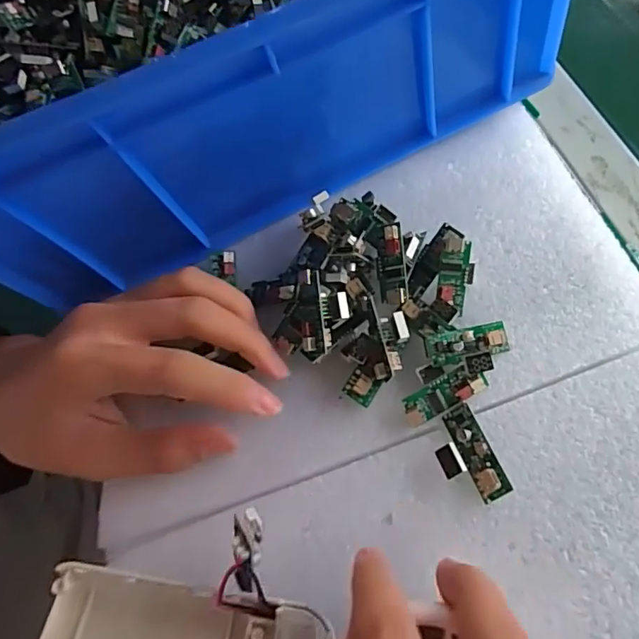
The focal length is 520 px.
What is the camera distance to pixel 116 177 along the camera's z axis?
0.23m

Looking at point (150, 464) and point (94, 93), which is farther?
point (150, 464)

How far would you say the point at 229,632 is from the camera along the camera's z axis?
0.22 metres

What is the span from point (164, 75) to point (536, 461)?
0.721ft

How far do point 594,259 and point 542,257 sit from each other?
0.03 metres

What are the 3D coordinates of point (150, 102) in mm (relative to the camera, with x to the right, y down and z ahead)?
(-67, -88, 202)

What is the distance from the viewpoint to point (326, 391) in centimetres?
25.8

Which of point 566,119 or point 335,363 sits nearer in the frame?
point 335,363

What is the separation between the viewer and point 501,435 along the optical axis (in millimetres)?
233

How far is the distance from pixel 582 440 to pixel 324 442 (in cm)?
11.3

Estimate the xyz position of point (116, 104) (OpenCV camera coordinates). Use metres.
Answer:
(-0.078, -0.085, 0.198)

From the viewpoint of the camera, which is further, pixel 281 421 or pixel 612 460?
pixel 281 421

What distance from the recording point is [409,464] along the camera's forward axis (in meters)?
0.24

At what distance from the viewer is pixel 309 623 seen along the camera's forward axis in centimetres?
20.2

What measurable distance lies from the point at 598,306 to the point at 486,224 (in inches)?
2.72

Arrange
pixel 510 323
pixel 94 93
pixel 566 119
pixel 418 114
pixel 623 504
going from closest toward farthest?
pixel 94 93 → pixel 623 504 → pixel 510 323 → pixel 418 114 → pixel 566 119

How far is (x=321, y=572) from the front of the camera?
23.4cm

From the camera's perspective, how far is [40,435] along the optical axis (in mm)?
263

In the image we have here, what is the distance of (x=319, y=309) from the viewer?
247mm

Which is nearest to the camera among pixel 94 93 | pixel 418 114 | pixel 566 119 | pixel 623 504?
pixel 94 93

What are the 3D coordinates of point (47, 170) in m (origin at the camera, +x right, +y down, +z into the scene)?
(-0.109, -0.063, 0.216)

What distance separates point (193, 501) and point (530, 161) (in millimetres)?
243

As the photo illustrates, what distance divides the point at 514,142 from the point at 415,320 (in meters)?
0.12
